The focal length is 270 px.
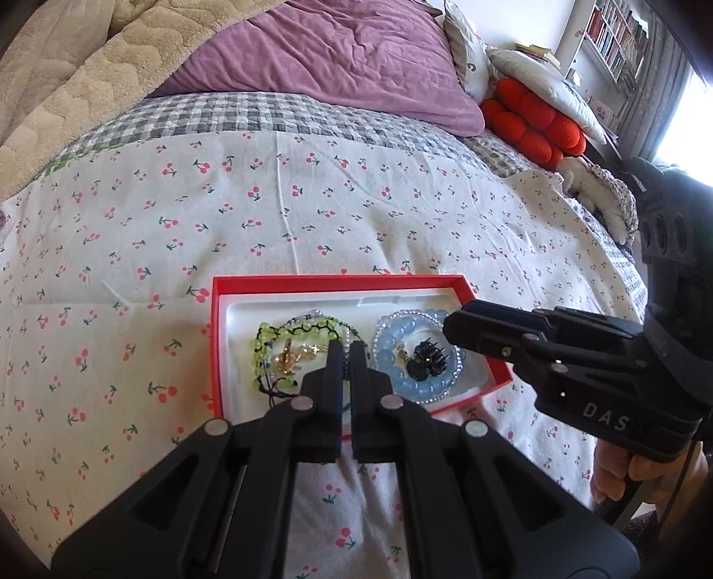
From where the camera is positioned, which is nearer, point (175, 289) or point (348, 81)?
point (175, 289)

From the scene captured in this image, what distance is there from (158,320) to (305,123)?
0.970 ft

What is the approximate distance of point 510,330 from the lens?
4.38 inches

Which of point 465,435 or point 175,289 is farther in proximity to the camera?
point 175,289

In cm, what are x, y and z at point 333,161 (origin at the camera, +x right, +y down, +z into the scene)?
(-1.3, -13.7, 29.3)

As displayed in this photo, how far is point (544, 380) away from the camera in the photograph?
7.6 cm

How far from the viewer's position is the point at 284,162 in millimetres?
271

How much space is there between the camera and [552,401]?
6.9 centimetres

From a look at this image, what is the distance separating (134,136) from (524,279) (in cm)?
51.7

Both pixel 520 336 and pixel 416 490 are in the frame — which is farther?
pixel 520 336

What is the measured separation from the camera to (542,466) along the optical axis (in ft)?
0.514

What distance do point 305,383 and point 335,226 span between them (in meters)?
0.194

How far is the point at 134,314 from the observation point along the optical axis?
15.5 cm

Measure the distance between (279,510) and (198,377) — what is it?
0.134m

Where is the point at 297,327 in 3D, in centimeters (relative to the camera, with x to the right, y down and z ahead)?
(-2.6, 2.6, 15.1)

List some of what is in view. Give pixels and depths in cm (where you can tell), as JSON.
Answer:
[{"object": "green beaded bracelet", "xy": [272, 341]}, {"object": "red jewelry box", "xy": [339, 282], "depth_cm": 16.8}, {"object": "cherry-print sheet", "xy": [312, 214], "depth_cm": 27.0}, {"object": "blue beaded bracelet", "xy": [392, 343]}, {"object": "purple duvet", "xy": [339, 54], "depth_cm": 41.3}]

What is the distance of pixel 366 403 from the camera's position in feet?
0.268

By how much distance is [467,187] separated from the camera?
0.372 meters
